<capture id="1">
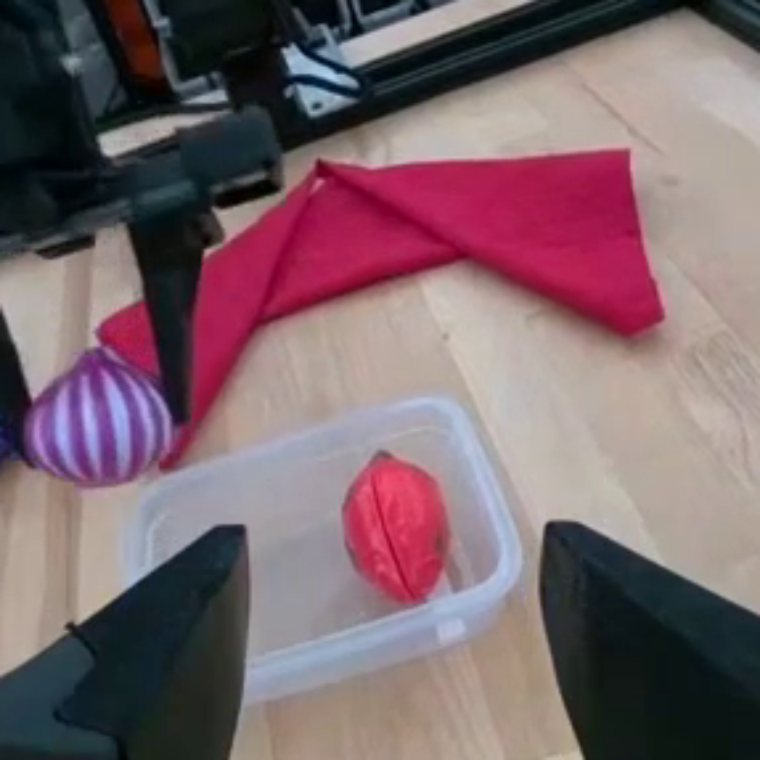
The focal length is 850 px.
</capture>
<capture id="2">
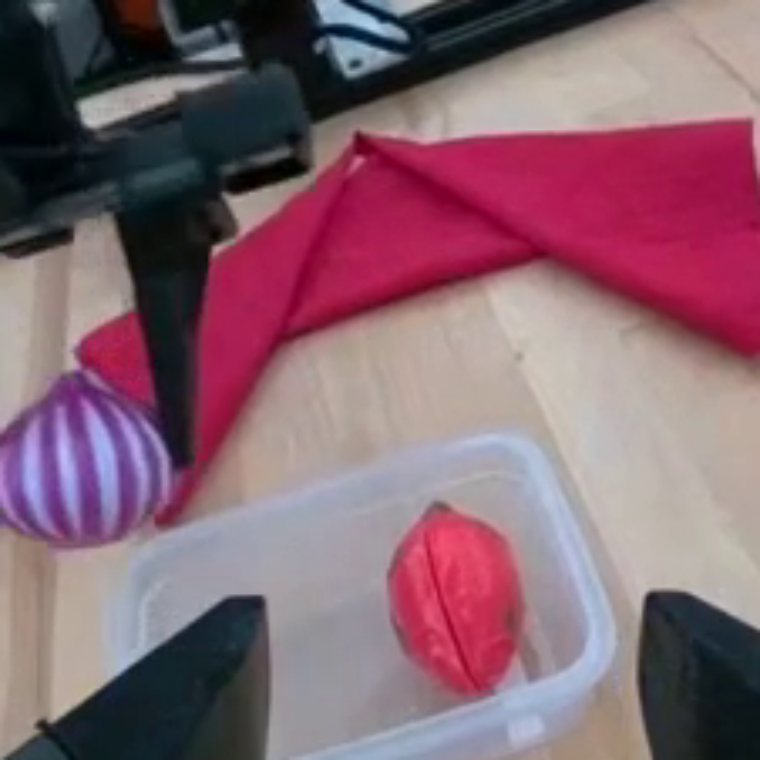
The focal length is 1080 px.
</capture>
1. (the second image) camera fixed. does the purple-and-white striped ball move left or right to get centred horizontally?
Right
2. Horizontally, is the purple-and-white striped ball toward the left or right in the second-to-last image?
Left
